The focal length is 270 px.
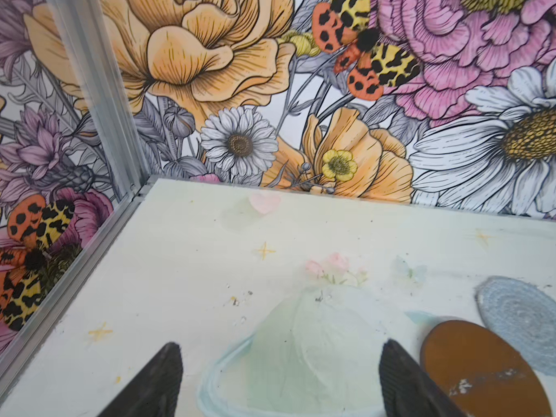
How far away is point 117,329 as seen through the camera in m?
0.291

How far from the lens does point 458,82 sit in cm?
35.8

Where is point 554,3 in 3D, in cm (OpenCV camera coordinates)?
(31.0, -21.4, 29.8)

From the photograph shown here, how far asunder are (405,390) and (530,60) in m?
0.436

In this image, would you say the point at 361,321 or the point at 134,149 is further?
the point at 134,149

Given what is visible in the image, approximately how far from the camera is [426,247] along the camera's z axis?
39.2 cm

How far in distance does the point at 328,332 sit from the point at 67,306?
0.286m

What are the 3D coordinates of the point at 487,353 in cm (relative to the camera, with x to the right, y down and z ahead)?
(21.4, 13.8, 28.0)

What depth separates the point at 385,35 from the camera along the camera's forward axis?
33.6 cm

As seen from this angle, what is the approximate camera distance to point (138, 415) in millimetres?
71

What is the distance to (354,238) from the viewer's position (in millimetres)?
398

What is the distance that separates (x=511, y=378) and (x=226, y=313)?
0.953 feet

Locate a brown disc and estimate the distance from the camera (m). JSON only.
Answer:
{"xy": [485, 387], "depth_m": 0.258}

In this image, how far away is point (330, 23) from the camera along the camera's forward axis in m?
0.336

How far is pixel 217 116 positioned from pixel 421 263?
359 mm

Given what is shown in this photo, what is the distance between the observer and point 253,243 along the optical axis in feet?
1.255

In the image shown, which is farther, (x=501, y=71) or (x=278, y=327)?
(x=501, y=71)

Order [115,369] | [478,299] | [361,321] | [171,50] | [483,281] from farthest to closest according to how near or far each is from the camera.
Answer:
1. [171,50]
2. [483,281]
3. [478,299]
4. [361,321]
5. [115,369]

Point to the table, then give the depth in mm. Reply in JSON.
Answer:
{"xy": [197, 285], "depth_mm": 332}
